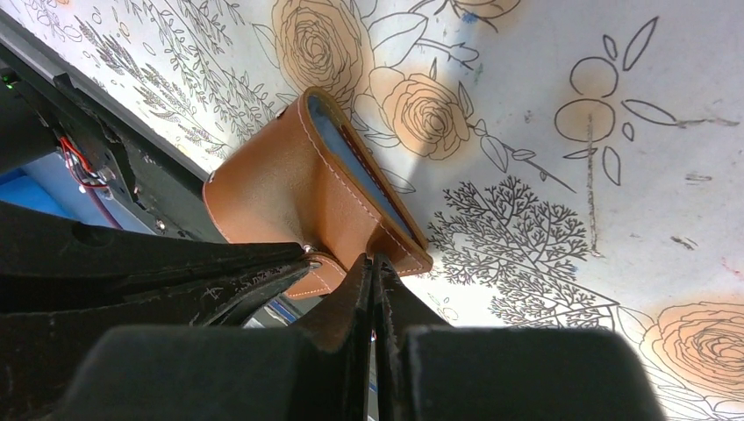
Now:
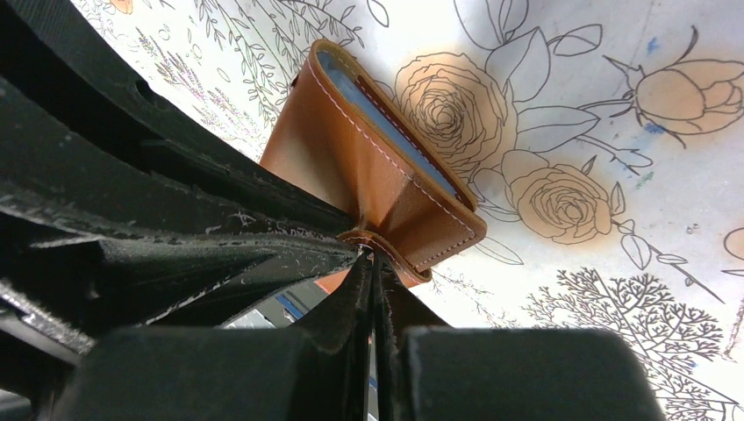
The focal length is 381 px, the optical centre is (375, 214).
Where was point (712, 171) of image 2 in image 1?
[524, 51]
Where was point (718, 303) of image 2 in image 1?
[571, 194]
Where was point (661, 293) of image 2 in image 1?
[527, 194]
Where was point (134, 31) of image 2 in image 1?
[74, 19]
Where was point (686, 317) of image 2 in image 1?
[553, 217]
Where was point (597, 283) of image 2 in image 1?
[476, 197]
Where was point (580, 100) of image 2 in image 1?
[408, 3]
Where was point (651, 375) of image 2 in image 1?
[546, 290]
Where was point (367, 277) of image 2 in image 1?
on the gripper
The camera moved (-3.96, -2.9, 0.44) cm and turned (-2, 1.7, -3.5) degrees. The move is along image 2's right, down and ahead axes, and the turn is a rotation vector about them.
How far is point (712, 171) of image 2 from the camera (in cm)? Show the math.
In image 1: (524, 51)
Lens distortion: small
Corrected for the turn = (524, 51) rotated by (2, -1.7, 3.5) degrees = (523, 46)
Disparity in x = 523 − 712 = -189 px
Pixels from centre = 523 − 375 = 148 px
Depth = (focal length × move right − pixels from centre × move ahead) ÷ disparity = (381 × (-3.96) − 148 × 0.44) ÷ (-189) = (-1508.76 − 65.12) ÷ (-189) = -1573.88 ÷ (-189) = 8.3 cm
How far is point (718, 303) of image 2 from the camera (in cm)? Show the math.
In image 1: (571, 194)
Lens distortion: small
Corrected for the turn = (571, 194) rotated by (2, -1.7, 3.5) degrees = (559, 193)
Disparity in x = 559 − 718 = -159 px
Pixels from centre = 559 − 375 = 184 px
Depth = (focal length × move right − pixels from centre × move ahead) ÷ disparity = (381 × (-3.96) − 184 × 0.44) ÷ (-159) = (-1508.76 − 80.96) ÷ (-159) = -1589.72 ÷ (-159) = 10.0 cm
